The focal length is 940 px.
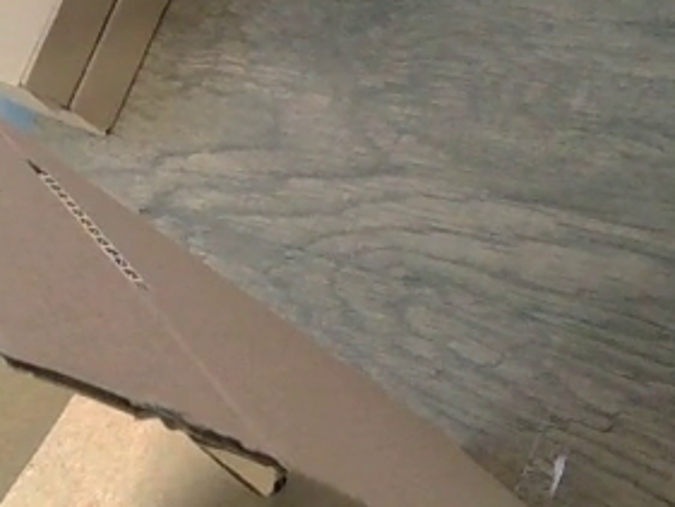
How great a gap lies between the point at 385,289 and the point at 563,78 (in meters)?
0.10

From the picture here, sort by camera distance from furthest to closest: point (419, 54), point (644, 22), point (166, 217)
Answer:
point (166, 217)
point (419, 54)
point (644, 22)

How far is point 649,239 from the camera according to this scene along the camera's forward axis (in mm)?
296

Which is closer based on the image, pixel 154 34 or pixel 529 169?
pixel 529 169

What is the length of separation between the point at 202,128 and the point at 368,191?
0.14 m

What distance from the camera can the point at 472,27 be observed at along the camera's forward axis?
0.38m

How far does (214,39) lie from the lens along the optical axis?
52.0 centimetres

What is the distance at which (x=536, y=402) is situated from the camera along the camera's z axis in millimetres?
304

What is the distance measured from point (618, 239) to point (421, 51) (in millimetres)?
132

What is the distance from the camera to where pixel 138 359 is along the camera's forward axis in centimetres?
9.8

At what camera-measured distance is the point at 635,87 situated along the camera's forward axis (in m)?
0.32

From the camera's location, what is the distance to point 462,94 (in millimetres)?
371

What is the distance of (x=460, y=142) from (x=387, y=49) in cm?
7.1

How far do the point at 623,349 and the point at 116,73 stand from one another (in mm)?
375

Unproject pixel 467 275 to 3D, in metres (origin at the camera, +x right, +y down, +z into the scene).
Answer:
(0.045, 0.007, 0.340)

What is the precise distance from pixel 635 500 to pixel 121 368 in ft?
0.71

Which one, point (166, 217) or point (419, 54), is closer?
point (419, 54)

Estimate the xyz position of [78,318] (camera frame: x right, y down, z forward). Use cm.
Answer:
(-2.7, 0.7, 9.6)

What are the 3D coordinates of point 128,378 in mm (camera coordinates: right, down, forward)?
(-20, 12, 89)

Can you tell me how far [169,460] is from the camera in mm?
105

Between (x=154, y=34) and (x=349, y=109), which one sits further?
(x=154, y=34)

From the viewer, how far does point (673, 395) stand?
10.85 inches

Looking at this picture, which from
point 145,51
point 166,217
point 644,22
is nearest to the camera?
point 644,22
